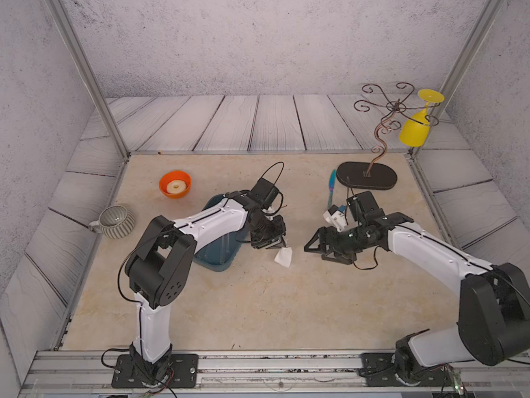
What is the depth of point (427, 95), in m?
0.926
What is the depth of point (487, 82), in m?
0.884
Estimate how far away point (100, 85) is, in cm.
104.2
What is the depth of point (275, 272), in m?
0.911
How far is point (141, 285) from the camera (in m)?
0.513
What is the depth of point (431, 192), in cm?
115.8
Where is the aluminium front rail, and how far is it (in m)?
(280, 372), 0.756 m
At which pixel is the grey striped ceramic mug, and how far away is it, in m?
(109, 223), 1.008 m
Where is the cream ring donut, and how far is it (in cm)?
(174, 186), 107.6 cm
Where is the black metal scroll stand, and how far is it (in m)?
(374, 176), 1.129 m
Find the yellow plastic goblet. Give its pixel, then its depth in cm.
(414, 131), 98.8 cm
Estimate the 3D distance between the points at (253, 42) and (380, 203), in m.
0.685
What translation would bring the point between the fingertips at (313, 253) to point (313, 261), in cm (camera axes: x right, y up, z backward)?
1.9, -4.7, -9.3
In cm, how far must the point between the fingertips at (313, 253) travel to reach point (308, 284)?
11.2
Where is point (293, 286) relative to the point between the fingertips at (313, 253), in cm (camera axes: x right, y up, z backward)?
-5.1, -10.6, -3.9
